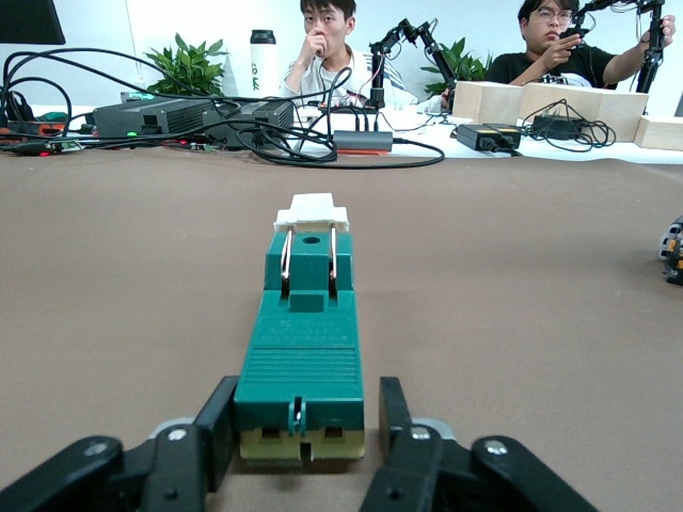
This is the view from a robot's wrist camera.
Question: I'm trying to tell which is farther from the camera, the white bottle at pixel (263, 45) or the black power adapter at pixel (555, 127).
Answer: Looks like the white bottle.

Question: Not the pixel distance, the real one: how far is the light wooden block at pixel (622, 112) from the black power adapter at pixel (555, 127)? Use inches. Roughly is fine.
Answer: Somewhere around 5 inches.

